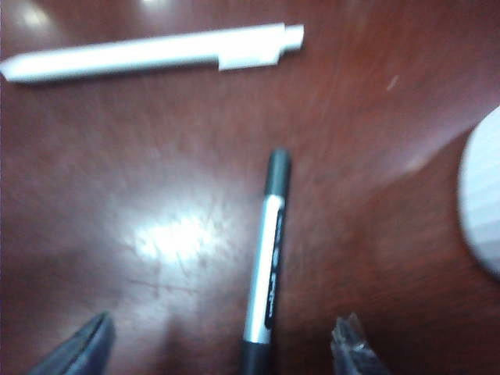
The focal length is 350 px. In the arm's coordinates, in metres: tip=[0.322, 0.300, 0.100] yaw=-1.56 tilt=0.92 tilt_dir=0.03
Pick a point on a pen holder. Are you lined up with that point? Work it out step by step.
Pen holder: at (483, 204)
Where the gripper would land if lowered straight down: (236, 324)
Error right in the image ~ 0.091 m
Error up in the image ~ 0.043 m
Image right, in the arm's axes = (cos(yaw), sin(yaw)) = (cos(-1.56), sin(-1.56)) = (0.011, -1.000)
Image up, in the arm's axes = (-sin(yaw), cos(yaw)) = (1.000, 0.011)
Move = error right * image right + error up * image up = 0.091 * (0.011, -1.000) + 0.043 * (1.000, 0.011) = (0.044, -0.091) m
New position = tip + move = (0.322, 0.300) + (0.044, -0.091) = (0.366, 0.209) m
Length of the move = sqrt(0.044**2 + (-0.091)**2) = 0.101 m
Lined up (within 0.02 m)? 0.101 >= 0.02, so no
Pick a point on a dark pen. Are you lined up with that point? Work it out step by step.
Dark pen: at (266, 258)
Where the gripper would land if lowered straight down: (236, 324)
Error right in the image ~ 0.012 m
Error up in the image ~ 0.025 m
Image right, in the arm's axes = (cos(yaw), sin(yaw)) = (cos(-1.56), sin(-1.56)) = (0.011, -1.000)
Image up, in the arm's axes = (-sin(yaw), cos(yaw)) = (1.000, 0.011)
Move = error right * image right + error up * image up = 0.012 * (0.011, -1.000) + 0.025 * (1.000, 0.011) = (0.025, -0.012) m
New position = tip + move = (0.322, 0.300) + (0.025, -0.012) = (0.347, 0.288) m
Length of the move = sqrt(0.025**2 + (-0.012)**2) = 0.028 m
Lined up (within 0.02 m)? 0.028 >= 0.02, so no
